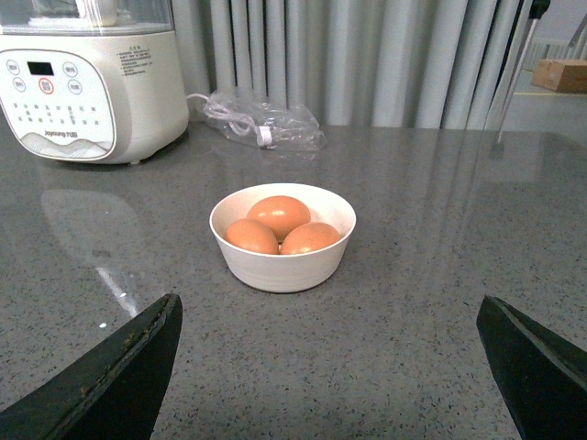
Forward distance along the approach axis, fingertips to the egg at (315, 236) (inches)?
6.4 inches

